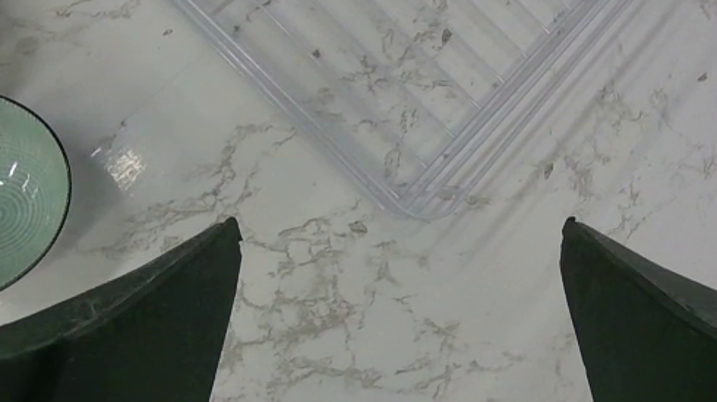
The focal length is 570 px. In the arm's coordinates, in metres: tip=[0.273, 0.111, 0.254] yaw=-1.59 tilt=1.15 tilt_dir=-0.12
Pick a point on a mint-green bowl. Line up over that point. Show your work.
Mint-green bowl: at (3, 158)
Where the gripper would land: (316, 289)
Error right in the picture ~ -0.184 m
Error up in the picture ~ 0.069 m
Picture right, in the arm's axes = (cos(yaw), sin(yaw)) = (cos(-1.59), sin(-1.59)) = (-0.019, -1.000)
Picture up, in the arm's axes = (-sin(yaw), cos(yaw)) = (1.000, -0.019)
Move = error right * picture right + error up * picture up = -0.184 * (-0.019, -1.000) + 0.069 * (1.000, -0.019) = (0.072, 0.183) m
New position = tip + move = (0.273, 0.111) + (0.072, 0.183) = (0.345, 0.294) m
Length of the move = sqrt(0.072**2 + 0.183**2) = 0.197 m
Lined up to begin with (within 0.02 m)? 0.197 >= 0.02, so no
